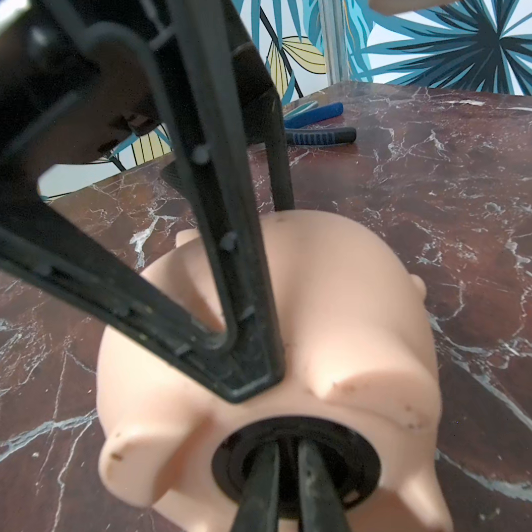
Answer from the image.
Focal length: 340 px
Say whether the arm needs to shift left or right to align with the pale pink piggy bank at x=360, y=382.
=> right
